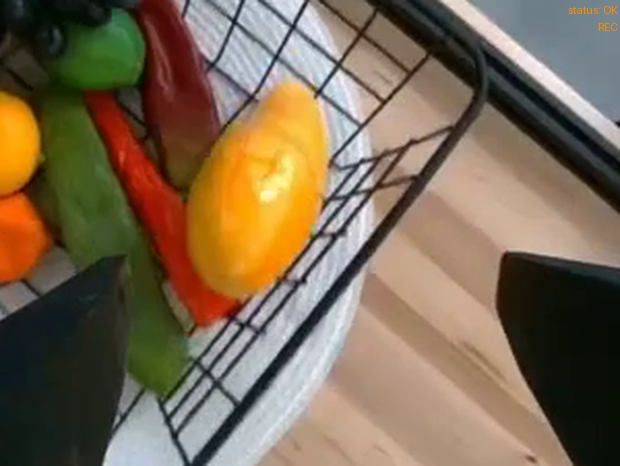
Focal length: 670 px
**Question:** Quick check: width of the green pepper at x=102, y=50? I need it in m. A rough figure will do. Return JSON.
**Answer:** {"result_m": 0.03}

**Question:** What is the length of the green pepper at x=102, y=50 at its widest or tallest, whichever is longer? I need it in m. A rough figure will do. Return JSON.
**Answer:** {"result_m": 0.05}

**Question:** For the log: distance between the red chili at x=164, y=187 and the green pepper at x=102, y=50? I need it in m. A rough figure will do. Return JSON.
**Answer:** {"result_m": 0.07}

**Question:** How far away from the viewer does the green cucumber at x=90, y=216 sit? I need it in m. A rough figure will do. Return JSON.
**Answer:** {"result_m": 0.31}

